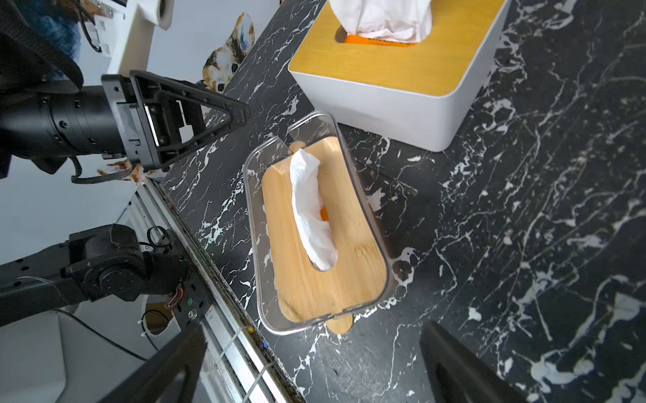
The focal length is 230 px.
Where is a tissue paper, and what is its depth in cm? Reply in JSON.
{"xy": [315, 231], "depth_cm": 19.8}
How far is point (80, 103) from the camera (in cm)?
19.6
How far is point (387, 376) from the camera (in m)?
0.23
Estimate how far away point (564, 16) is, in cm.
25.9
